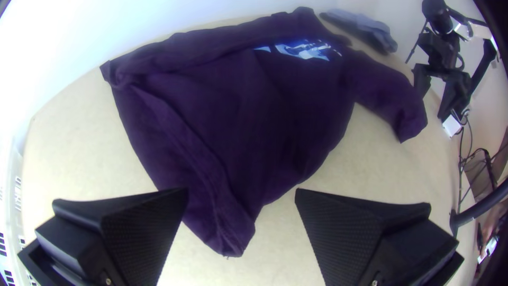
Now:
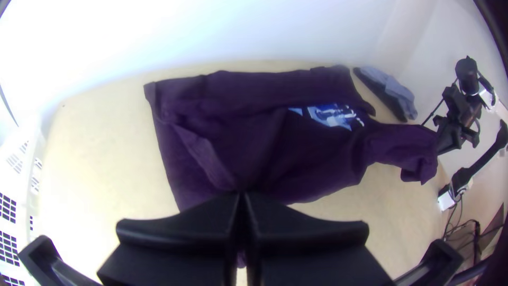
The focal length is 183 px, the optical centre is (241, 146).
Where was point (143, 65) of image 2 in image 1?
[102, 58]
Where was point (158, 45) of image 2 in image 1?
[113, 34]
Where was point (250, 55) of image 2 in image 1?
[208, 21]
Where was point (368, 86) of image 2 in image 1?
[338, 27]
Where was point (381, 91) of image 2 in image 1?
[353, 28]
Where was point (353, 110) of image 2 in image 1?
[327, 43]
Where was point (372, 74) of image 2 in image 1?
[340, 15]
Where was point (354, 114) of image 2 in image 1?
[328, 46]
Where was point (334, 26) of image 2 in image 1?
out of view
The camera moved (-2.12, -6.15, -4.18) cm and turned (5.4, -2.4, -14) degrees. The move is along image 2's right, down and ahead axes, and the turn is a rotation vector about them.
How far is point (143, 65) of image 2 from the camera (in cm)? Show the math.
Same point in image 1: (102, 58)
Lens distortion: too large to triangulate
Depth ≈ 44.1 cm
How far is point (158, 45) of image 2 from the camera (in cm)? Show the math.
Same point in image 1: (113, 34)
Lens distortion: too large to triangulate
Depth ≈ 41.8 cm
